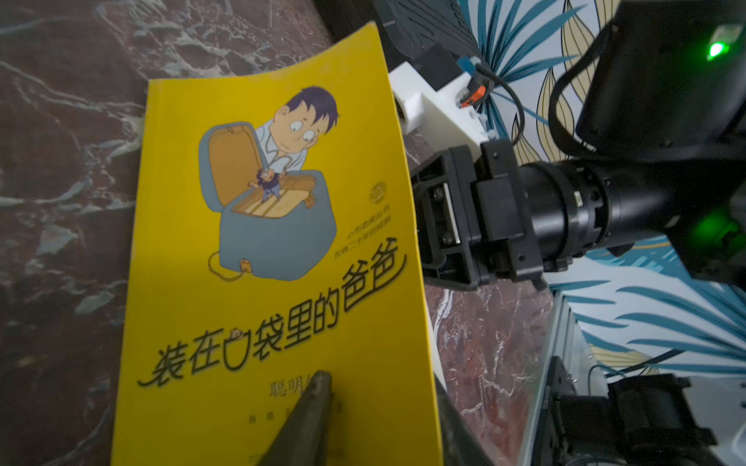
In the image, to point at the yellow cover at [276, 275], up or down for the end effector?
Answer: up
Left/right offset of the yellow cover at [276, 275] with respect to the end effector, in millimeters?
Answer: 43 left
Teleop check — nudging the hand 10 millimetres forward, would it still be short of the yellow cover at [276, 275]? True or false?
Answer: true
